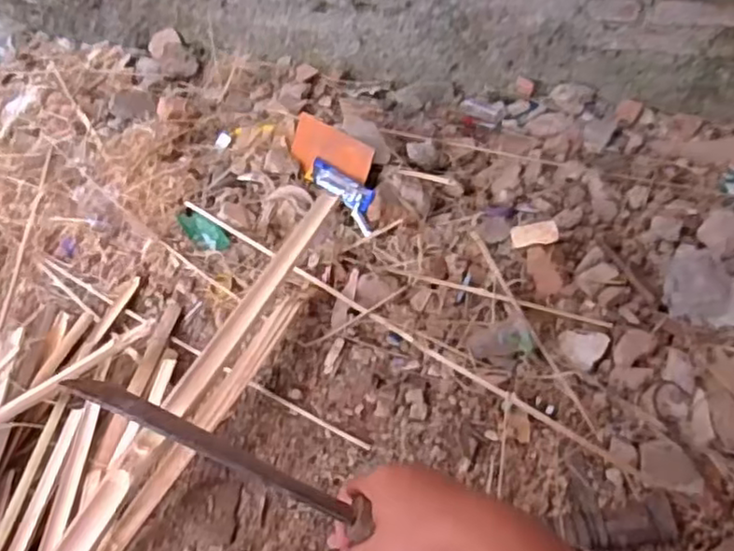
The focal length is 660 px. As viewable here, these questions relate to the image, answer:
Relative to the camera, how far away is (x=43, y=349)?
3.470 ft

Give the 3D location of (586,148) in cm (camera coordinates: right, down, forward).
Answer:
(45.4, -26.4, 138.2)

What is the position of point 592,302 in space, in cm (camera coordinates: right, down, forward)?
(37.5, 4.4, 110.7)

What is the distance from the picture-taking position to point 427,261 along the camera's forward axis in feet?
3.78

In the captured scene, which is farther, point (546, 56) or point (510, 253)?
point (546, 56)

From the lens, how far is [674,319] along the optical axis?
3.578 ft

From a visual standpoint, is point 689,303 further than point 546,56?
No

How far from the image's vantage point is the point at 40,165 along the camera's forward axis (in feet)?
4.31

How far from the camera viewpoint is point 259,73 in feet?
5.10

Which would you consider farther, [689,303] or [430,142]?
[430,142]

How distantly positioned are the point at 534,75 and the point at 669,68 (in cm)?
27.4

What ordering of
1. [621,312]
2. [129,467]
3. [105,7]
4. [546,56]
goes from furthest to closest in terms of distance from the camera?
[105,7] → [546,56] → [621,312] → [129,467]

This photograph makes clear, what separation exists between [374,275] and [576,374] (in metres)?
0.36

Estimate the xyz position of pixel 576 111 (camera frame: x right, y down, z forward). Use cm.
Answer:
(45.3, -35.4, 143.8)

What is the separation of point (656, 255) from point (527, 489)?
529 millimetres

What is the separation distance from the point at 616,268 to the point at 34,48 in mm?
1500

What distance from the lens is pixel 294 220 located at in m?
1.21

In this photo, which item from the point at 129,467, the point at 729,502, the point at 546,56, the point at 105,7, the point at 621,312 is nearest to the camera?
the point at 129,467

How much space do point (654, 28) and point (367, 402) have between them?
986mm

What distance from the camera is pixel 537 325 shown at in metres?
1.06

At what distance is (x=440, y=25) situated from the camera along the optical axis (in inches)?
57.57

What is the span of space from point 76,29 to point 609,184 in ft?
4.53

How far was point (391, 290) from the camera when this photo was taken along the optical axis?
1103mm
